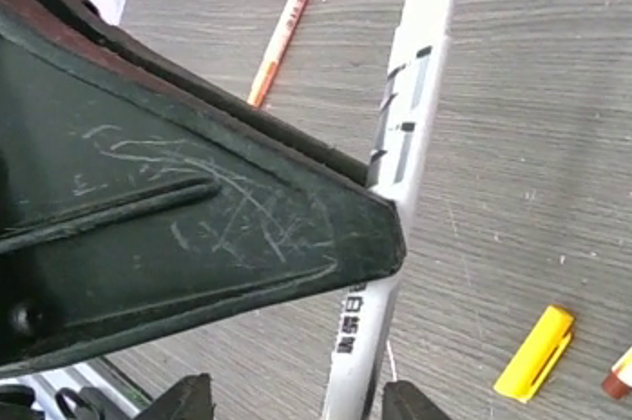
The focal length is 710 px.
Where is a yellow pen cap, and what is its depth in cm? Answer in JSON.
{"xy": [551, 337], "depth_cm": 28.2}
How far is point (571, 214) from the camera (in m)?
0.292
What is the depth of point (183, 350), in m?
0.491
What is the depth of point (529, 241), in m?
0.305
